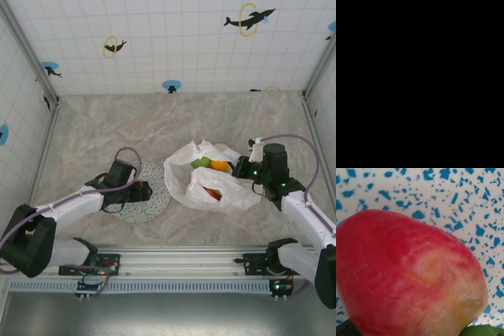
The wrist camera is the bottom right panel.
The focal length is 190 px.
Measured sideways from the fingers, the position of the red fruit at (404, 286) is 0.016 m left.
